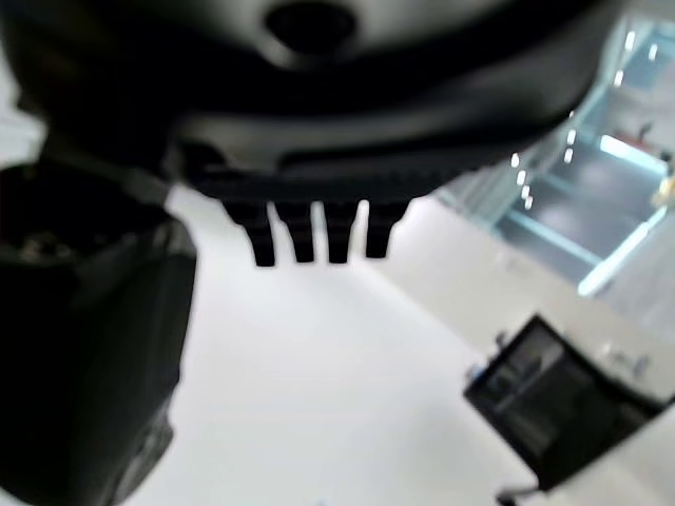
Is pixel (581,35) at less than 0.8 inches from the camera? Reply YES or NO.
NO

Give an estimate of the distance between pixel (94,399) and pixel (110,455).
0.6 inches

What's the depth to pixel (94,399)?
2.4 inches

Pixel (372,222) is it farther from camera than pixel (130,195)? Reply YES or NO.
YES

